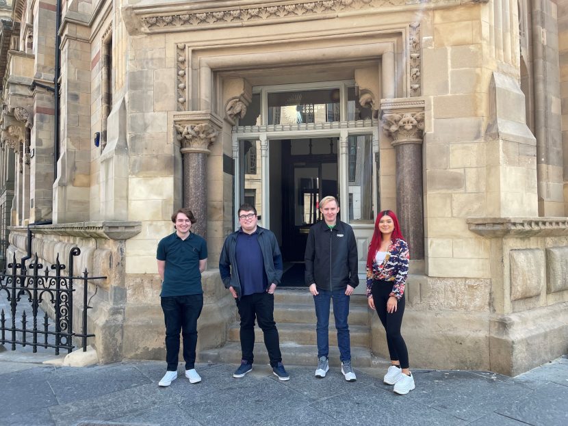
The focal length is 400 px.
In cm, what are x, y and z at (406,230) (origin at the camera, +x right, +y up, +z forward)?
(148, -21, 487)

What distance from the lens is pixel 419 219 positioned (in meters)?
4.87

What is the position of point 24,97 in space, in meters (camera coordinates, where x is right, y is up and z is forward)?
(-7.37, 3.29, 11.45)

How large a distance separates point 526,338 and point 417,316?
3.72ft

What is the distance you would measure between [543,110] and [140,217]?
20.2 ft

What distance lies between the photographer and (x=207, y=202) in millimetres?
5527

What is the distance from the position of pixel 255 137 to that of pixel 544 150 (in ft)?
14.4

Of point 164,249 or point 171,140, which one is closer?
point 164,249

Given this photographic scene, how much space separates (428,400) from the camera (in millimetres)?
3684

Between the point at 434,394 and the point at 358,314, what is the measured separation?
1.59 metres

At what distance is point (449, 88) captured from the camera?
15.4ft

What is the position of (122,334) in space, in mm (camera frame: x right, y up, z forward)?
(-1989, -1503, 4969)

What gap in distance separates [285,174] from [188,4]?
6.15 metres

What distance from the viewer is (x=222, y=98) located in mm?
5805

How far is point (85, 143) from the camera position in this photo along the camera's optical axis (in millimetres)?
8742

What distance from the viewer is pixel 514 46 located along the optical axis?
5020 mm

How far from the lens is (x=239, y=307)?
428cm

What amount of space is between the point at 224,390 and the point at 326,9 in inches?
180

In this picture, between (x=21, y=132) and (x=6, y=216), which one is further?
(x=6, y=216)

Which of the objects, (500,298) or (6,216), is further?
(6,216)

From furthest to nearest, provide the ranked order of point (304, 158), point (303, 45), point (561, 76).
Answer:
1. point (304, 158)
2. point (561, 76)
3. point (303, 45)

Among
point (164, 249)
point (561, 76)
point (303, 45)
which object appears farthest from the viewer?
point (561, 76)

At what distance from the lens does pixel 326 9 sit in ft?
16.6
